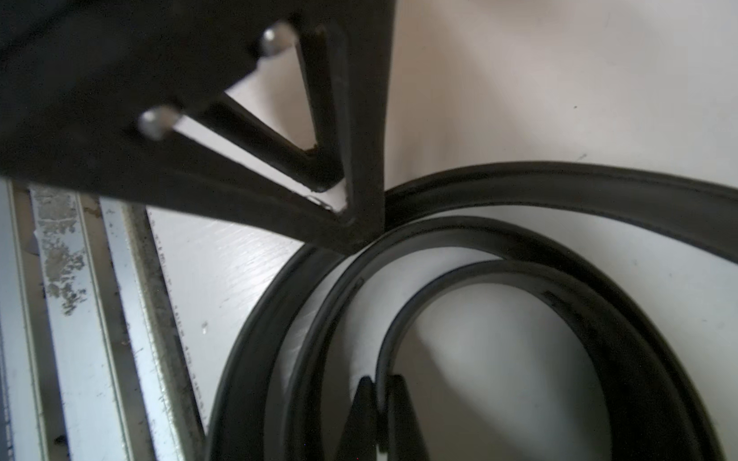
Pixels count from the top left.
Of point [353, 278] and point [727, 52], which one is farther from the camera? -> point [727, 52]
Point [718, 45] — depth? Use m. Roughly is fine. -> roughly 0.14 m
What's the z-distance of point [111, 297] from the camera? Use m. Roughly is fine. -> roughly 0.13 m
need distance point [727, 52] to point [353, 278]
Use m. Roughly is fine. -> roughly 0.21 m
